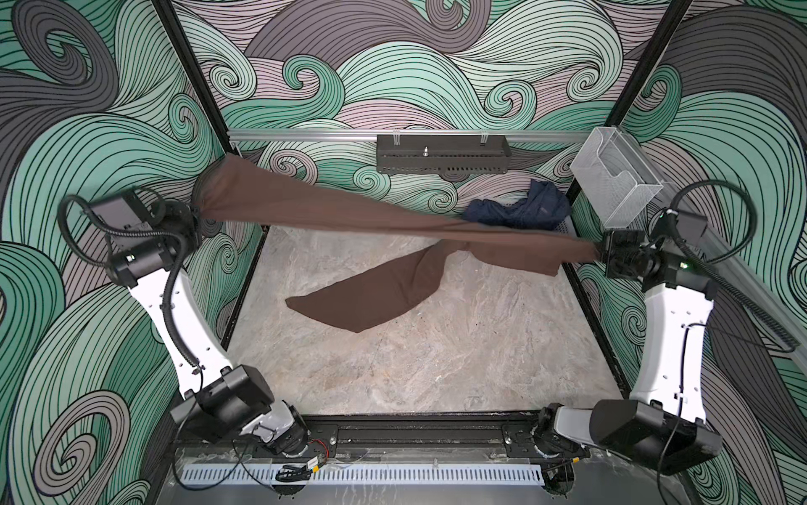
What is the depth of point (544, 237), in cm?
69.2
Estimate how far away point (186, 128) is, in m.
0.832
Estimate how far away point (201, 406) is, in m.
0.378
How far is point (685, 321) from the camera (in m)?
0.426
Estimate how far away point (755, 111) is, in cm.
59.1
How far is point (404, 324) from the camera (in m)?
0.961
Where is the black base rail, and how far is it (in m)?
(325, 430), 0.757 m
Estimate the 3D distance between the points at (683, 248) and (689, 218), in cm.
6.5
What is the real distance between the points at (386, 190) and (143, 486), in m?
1.041
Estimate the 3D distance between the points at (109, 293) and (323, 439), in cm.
55.5
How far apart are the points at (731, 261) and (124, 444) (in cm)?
127.4
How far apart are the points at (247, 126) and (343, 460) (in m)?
0.995
